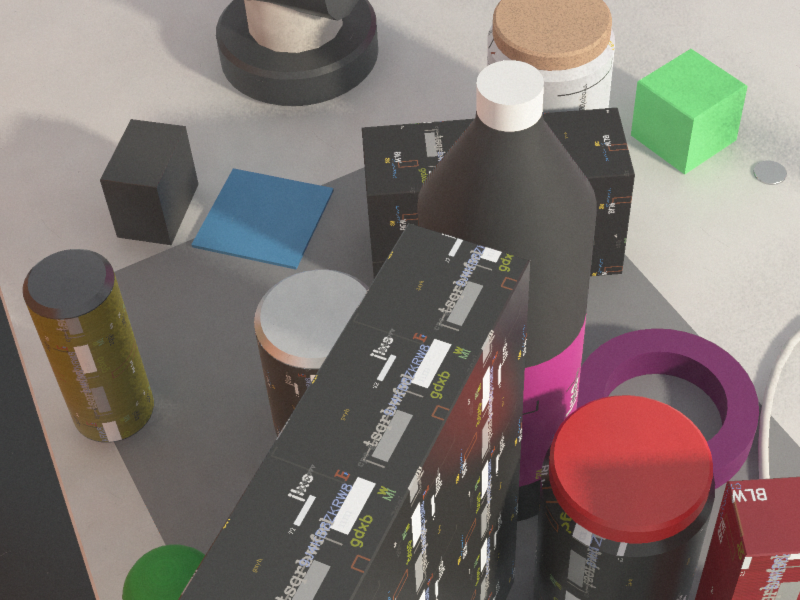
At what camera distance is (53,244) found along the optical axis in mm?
975

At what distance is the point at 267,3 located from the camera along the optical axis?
1.014m

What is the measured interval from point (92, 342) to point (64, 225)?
0.757 feet

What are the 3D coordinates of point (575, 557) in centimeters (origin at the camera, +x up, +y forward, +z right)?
(-13.0, 67.7, 8.8)

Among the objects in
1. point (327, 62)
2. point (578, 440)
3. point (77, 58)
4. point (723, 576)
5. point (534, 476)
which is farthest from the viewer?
point (77, 58)

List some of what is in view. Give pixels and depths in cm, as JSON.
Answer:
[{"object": "jar", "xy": [623, 503], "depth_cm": 65.2}, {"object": "cube", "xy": [688, 110], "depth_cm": 95.6}]

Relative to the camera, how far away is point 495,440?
0.614 metres

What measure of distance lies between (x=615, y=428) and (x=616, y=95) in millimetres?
439

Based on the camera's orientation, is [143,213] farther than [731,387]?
Yes

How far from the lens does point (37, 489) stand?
1.855 m

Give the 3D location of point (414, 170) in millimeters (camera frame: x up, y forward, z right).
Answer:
(84, 868, 9)

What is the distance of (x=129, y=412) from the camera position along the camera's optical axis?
0.842 meters

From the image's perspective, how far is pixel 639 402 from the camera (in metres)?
0.689

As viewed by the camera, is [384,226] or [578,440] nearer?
[578,440]

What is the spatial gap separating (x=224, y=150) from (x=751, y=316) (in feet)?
1.350

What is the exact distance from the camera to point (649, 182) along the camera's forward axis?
0.990m

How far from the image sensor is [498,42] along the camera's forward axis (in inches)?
35.71

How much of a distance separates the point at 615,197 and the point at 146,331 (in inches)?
12.94
